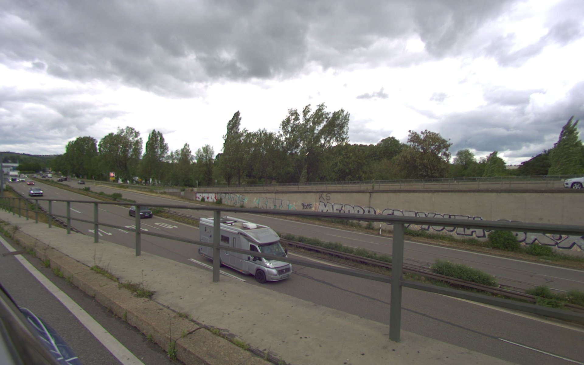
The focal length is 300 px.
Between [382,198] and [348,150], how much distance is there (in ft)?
51.7

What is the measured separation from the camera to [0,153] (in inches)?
1831

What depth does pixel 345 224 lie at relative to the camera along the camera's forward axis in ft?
125

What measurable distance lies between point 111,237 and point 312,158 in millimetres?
42531

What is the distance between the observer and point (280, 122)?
62.6 metres

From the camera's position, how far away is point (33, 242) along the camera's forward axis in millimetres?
7865

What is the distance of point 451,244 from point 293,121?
41.1m

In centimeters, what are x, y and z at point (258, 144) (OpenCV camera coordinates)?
(-552, -689, 5748)

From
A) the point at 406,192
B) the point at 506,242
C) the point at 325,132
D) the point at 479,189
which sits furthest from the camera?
the point at 325,132

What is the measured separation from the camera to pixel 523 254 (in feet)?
84.5

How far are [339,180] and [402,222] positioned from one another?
57.7 ft

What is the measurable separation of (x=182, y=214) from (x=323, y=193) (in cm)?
2119

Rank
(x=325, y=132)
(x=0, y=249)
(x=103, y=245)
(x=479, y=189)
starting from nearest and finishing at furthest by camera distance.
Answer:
(x=0, y=249) < (x=103, y=245) < (x=479, y=189) < (x=325, y=132)

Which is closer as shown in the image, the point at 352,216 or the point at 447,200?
the point at 447,200

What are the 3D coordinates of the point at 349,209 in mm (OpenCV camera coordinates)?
(7783, 3440, 38220)

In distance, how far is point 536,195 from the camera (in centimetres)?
2610

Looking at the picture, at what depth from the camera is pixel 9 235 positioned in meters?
9.67

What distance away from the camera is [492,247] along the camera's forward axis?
27547 mm

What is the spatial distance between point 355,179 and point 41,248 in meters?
44.5

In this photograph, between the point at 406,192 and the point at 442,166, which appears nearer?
the point at 406,192

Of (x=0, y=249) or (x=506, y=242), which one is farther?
(x=506, y=242)

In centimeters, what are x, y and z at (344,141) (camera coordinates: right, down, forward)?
(1176, -804, 6232)

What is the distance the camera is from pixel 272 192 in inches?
1870
